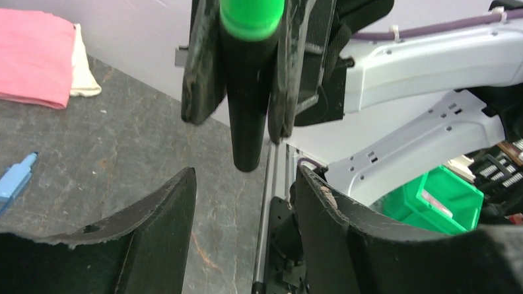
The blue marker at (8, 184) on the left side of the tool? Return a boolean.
true

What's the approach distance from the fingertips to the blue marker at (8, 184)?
roughly 8.5 centimeters

